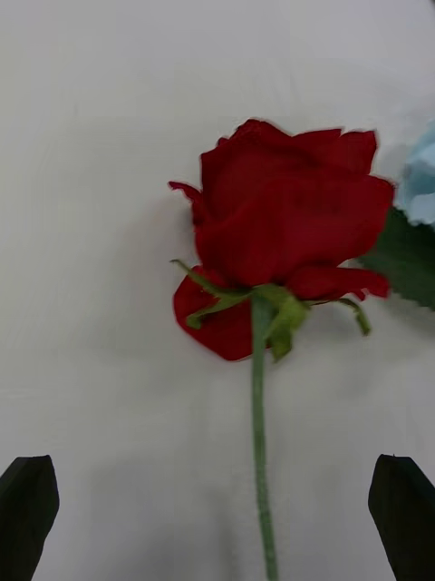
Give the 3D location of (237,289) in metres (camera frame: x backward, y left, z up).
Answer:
(-0.136, -0.009, 0.001)

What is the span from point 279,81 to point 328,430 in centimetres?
19.0

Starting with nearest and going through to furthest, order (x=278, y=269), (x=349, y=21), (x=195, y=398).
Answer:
1. (x=278, y=269)
2. (x=195, y=398)
3. (x=349, y=21)

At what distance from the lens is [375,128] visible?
0.210 metres

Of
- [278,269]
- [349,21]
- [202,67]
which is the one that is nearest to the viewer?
[278,269]

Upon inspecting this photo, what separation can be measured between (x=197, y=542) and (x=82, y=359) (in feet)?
0.312

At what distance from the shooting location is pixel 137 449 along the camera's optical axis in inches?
6.07

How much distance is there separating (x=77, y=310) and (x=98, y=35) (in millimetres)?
137

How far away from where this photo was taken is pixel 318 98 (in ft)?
0.667

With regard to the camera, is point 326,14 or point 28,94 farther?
point 326,14

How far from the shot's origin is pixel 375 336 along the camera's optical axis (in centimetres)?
19.1

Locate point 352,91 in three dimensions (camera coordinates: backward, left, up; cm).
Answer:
(-21.0, -8.1, 11.9)

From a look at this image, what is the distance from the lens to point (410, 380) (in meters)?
0.192

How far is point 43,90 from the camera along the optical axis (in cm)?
16.5

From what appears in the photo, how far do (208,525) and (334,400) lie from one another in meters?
0.083

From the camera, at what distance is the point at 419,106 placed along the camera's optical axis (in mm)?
222

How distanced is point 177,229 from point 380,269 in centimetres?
10.5

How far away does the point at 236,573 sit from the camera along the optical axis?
6.19 inches

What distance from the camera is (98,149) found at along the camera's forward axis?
16.8 cm

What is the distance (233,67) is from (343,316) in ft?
0.484

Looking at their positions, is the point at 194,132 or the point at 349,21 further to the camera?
the point at 349,21

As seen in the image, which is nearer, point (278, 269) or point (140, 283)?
point (278, 269)

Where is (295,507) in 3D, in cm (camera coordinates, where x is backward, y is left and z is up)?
(-16.8, -3.8, -10.3)
